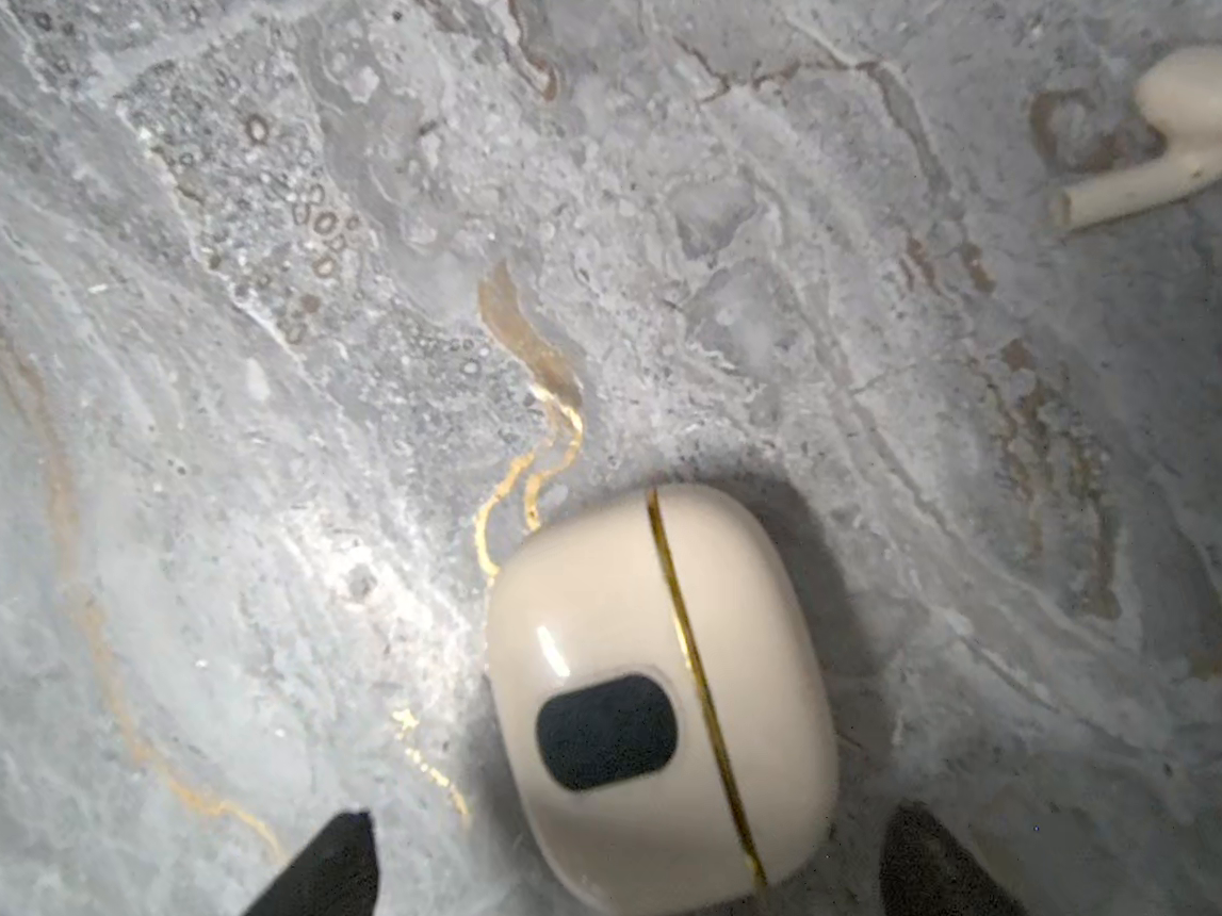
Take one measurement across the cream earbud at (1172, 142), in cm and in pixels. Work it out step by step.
Physical size ≈ 1.8 cm
Opposite edges: (1137, 83), (1201, 191)
Size in the image = √((1201 - 1137)² + (191 - 83)²) = 126 px
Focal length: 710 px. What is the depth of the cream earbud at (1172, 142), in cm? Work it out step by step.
Distance = focal length · physical size / size in the image = 710 · 1.8 / 126 = 10.1 cm
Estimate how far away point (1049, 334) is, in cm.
11.1
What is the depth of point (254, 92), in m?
0.128
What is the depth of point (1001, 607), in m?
0.111
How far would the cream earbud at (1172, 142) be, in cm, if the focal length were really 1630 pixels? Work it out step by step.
Distance = focal length · physical size / size in the image = 1630 · 1.8 / 126 = 23.3 cm
